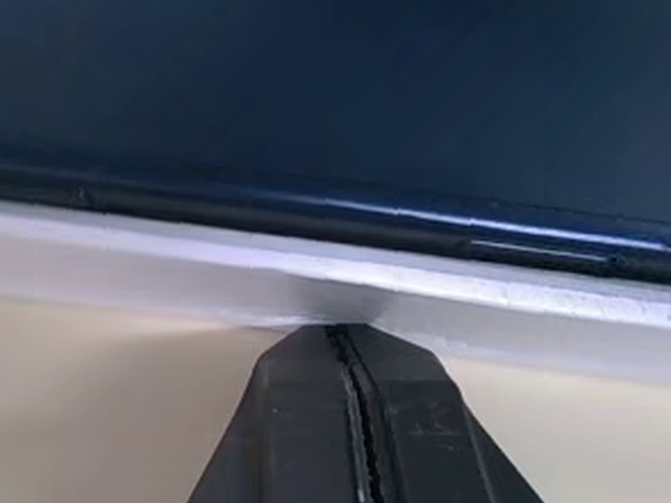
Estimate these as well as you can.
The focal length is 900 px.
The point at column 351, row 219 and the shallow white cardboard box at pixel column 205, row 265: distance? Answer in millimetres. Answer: 16 millimetres
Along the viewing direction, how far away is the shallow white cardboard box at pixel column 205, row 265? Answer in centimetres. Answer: 9.2 centimetres
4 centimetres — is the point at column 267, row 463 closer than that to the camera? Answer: no
